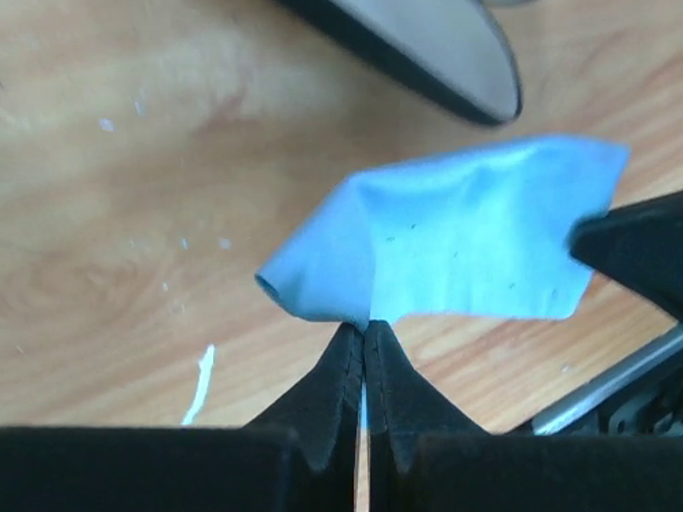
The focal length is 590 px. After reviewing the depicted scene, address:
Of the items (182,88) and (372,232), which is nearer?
(372,232)

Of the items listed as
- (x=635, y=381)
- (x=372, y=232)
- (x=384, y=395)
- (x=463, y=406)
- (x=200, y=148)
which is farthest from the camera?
(x=635, y=381)

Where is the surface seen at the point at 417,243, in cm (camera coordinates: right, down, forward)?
(2.0, -0.3, 15.5)

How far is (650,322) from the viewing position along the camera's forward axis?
347 mm

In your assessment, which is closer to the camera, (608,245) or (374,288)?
(374,288)

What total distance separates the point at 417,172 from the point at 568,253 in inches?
2.44

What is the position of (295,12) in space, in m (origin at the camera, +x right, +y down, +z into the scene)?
(-0.015, -0.080, 0.194)

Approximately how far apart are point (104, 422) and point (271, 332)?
6.6cm

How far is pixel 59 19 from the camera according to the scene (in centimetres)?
16.8

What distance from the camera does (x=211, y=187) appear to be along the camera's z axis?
203 mm

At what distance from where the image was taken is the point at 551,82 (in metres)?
0.26

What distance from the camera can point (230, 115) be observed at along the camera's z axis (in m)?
0.20

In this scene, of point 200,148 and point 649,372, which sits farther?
point 649,372

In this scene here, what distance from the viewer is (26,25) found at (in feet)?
0.54

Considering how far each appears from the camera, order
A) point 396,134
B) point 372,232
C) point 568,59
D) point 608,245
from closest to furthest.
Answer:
point 372,232, point 608,245, point 396,134, point 568,59

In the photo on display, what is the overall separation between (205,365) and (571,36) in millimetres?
207

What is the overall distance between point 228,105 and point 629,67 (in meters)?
0.20

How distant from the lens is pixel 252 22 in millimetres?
192

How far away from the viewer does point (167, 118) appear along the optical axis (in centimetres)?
19.0

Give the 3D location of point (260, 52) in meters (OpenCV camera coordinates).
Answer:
(-0.027, -0.067, 0.196)

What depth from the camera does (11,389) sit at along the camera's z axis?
19.4 centimetres

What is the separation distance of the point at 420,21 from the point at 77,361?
0.17m

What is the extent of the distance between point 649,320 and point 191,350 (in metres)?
0.27
